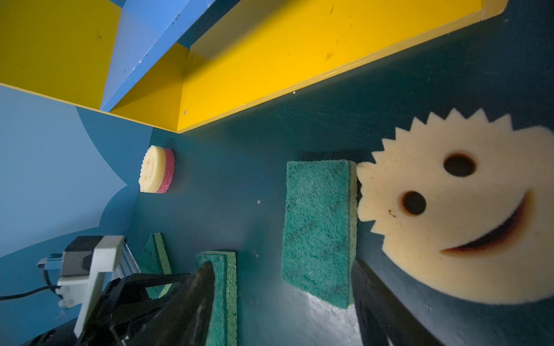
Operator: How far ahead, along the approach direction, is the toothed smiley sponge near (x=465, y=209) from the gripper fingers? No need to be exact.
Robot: 23 millimetres
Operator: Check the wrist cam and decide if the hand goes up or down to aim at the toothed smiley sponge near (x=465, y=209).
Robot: up
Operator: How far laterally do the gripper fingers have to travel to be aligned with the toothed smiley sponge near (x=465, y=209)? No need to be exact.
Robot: right 107 millimetres
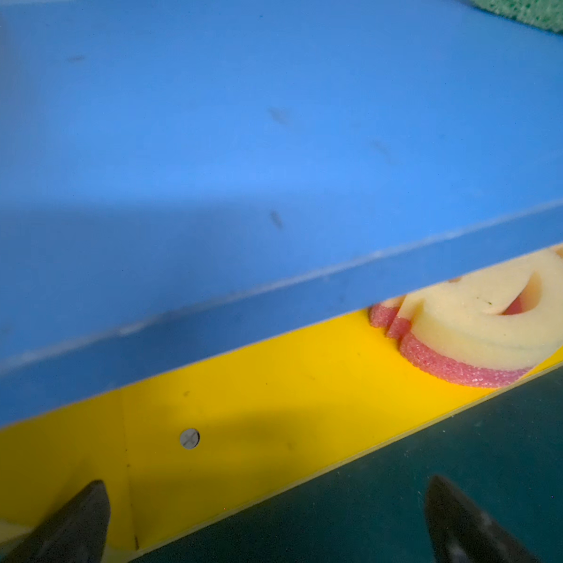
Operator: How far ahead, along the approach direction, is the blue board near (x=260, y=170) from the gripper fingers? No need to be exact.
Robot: 7 millimetres
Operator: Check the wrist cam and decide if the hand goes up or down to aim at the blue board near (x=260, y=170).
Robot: up
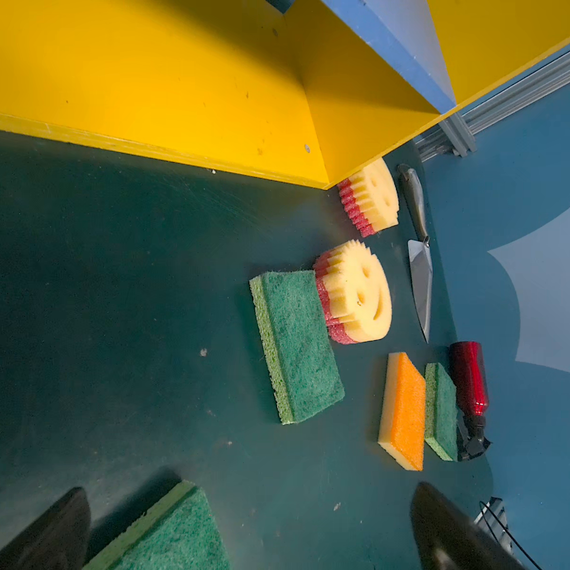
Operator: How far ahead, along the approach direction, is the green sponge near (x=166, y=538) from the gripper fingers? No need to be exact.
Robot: 38 millimetres
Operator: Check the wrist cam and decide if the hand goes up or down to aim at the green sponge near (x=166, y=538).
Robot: down
